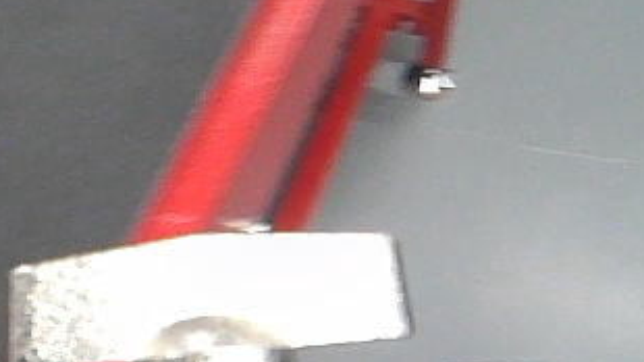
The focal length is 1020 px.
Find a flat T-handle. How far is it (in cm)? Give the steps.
Pixel: (206, 302)
Opposite edges: (9, 339), (408, 308)
Size in pixels = √((408 - 9)² + (339 - 308)²) = 400 px
Actual size ≈ 5.1 cm
Distance = focal length × actual size / size in pixels = 1020 × 5.1 / 400 = 13.0 cm
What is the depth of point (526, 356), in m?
1.54
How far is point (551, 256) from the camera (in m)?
1.63
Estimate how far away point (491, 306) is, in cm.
158.5
